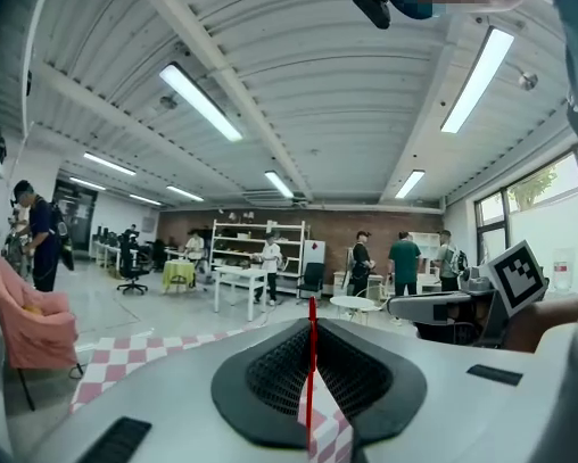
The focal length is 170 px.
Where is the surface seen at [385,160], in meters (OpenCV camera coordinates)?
(1.673, -1.271, 2.625)

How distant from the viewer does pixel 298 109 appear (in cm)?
189.6

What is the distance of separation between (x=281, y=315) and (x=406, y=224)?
380.0 cm

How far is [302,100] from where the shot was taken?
1.740 metres

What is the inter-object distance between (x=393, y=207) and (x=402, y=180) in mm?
955

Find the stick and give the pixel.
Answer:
(313,344)

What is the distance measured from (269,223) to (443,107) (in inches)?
170.36

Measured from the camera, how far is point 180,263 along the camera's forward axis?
325.8cm

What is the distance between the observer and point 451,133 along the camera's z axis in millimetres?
1537

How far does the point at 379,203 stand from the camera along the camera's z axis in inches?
161.34

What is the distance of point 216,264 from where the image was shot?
5.234 metres

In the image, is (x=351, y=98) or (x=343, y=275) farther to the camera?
(x=343, y=275)

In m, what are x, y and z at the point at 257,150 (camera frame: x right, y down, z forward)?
(-0.591, -1.466, 2.979)

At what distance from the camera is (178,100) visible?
5.870 ft

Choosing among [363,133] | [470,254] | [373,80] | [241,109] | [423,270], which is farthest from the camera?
[423,270]

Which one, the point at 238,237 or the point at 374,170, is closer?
the point at 374,170

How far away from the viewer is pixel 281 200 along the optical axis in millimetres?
4893

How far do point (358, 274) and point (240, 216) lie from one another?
12.377 feet
